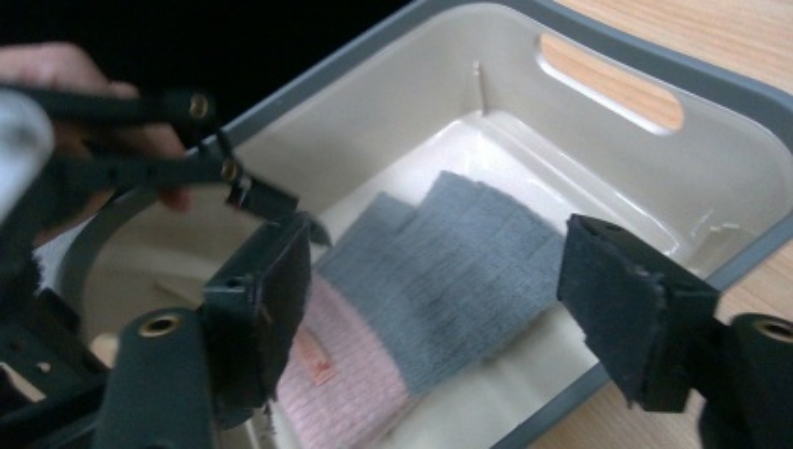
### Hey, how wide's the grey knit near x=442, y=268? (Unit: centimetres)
9.6

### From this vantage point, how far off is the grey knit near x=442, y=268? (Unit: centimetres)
19.8

